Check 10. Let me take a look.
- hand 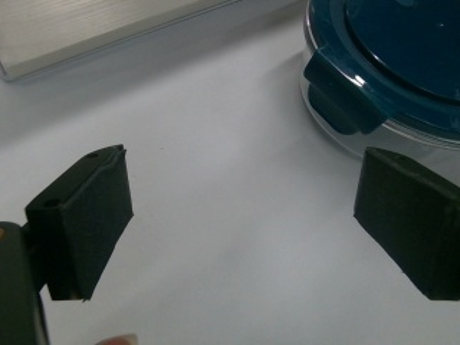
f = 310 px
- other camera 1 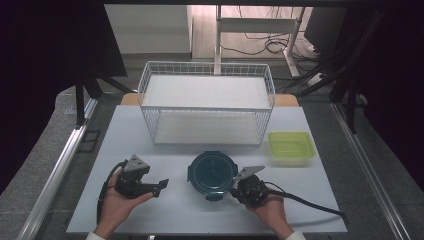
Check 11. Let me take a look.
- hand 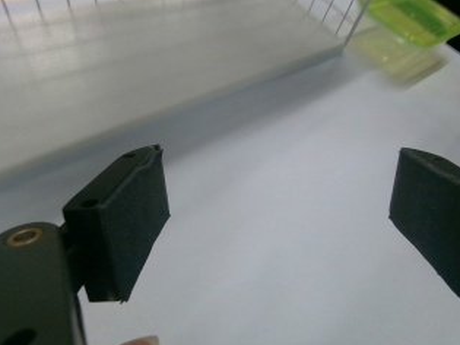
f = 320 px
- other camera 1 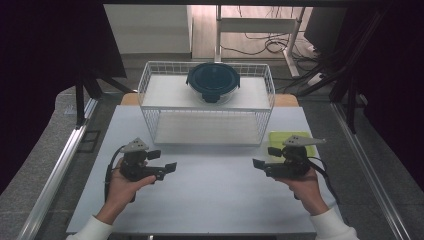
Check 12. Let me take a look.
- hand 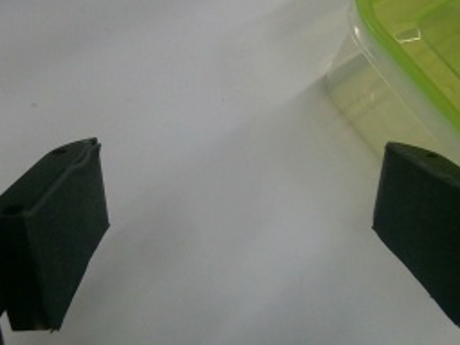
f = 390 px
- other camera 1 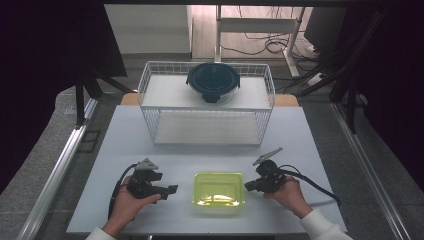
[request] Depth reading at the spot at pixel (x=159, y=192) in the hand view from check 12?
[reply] Maybe 14.5 cm.
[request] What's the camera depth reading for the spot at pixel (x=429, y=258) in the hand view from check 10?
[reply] That's 8.0 cm.
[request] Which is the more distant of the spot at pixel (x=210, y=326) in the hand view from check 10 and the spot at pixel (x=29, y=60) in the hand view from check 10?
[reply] That would be the spot at pixel (x=29, y=60) in the hand view from check 10.
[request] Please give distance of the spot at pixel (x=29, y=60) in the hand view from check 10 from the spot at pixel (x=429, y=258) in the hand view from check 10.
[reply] They're about 24.1 cm apart.
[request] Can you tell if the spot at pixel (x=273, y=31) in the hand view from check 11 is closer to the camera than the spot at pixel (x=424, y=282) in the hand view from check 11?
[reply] No.
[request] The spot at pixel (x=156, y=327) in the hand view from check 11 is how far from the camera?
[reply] It's about 18.5 cm away.
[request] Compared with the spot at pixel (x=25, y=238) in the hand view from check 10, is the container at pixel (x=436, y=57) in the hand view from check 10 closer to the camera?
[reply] No.
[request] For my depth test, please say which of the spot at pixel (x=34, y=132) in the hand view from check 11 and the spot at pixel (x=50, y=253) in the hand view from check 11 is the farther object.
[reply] The farther one is the spot at pixel (x=34, y=132) in the hand view from check 11.
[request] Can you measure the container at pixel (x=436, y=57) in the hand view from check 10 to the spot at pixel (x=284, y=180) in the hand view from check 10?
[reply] Around 10.5 cm.
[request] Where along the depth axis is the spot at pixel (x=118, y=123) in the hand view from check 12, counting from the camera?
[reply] Roughly 15.1 cm.
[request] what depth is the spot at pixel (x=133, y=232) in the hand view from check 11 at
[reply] Approximately 8.5 cm.
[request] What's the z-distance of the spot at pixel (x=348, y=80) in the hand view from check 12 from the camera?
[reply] Somewhere near 18.7 cm.
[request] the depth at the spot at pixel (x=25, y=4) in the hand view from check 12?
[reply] Maybe 16.0 cm.
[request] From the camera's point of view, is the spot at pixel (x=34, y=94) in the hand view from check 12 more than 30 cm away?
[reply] No.
